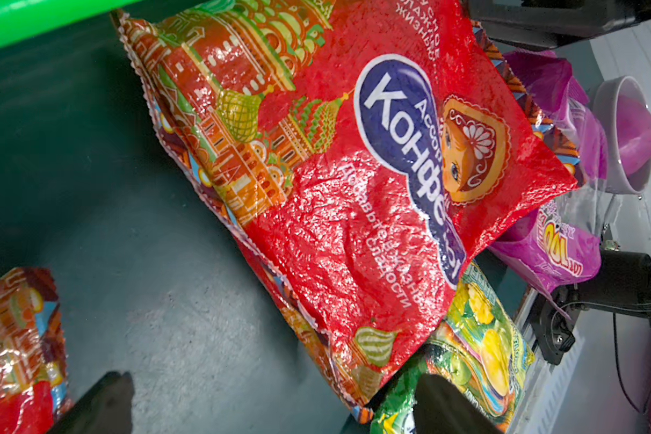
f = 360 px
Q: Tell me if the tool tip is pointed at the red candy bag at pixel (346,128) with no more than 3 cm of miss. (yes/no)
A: No.
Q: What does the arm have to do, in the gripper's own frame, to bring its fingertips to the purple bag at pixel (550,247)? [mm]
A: 202 mm to the right, then 65 mm down, then 156 mm forward.
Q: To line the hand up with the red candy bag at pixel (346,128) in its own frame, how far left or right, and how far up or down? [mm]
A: 32 mm to the right, then 39 mm up.
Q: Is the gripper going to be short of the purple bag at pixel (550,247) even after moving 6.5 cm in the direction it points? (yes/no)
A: Yes.
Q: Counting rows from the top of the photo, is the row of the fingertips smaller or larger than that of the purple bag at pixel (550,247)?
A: Larger.
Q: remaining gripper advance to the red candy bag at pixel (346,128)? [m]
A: 0.095 m.
